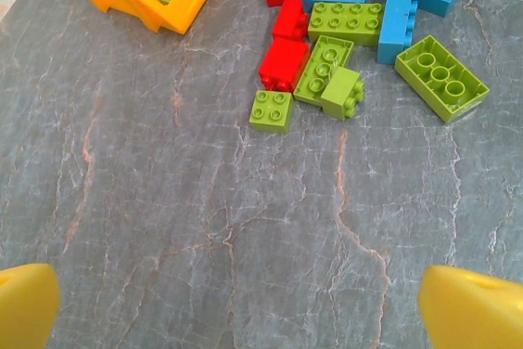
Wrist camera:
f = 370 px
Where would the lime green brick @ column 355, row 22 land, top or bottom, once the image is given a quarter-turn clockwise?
Bottom
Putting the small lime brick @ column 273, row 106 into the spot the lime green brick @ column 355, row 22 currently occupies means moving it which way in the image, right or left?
Right
